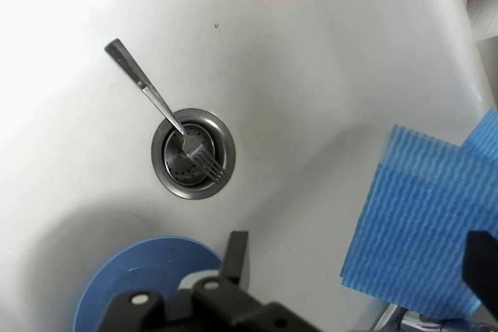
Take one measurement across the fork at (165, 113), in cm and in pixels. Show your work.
True size ≈ 20.5 cm
Opposite edges: (108, 43), (222, 183)
Apparent size = √((222 - 108)² + (183 - 43)²) = 181 px
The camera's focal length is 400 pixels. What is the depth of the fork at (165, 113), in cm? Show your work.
Depth = focal length × true size / apparent size = 400 × 20.5 / 181 = 45.3 cm
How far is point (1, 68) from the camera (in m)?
0.374
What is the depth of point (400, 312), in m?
0.421
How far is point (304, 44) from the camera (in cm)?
56.4
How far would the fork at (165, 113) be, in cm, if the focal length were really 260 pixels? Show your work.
Depth = focal length × true size / apparent size = 260 × 20.5 / 181 = 29.4 cm
